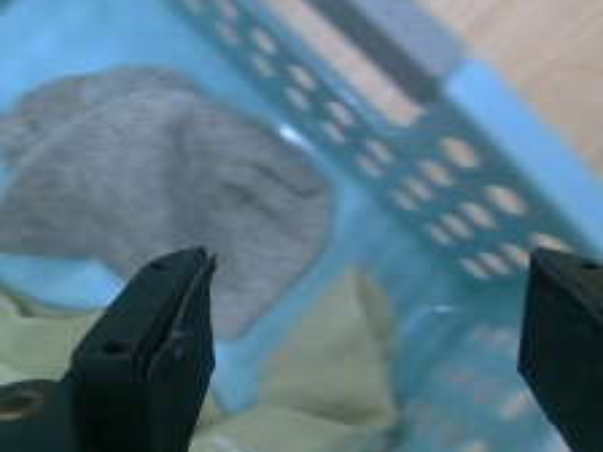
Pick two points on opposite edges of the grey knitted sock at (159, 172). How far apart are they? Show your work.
Real size ≈ 6.1 cm
Endpoints: (122, 276), (190, 87)
Apparent size = √((190 − 122)² + (276 − 87)²) = 201 px
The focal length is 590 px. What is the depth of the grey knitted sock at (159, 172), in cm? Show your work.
Distance = focal length × real size / apparent size = 590 × 6.1 / 201 = 17.9 cm
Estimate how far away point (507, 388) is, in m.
0.14
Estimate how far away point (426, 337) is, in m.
0.20
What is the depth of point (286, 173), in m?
0.17
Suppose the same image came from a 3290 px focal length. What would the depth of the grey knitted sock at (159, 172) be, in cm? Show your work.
Distance = focal length × real size / apparent size = 3290 × 6.1 / 201 = 99.8 cm
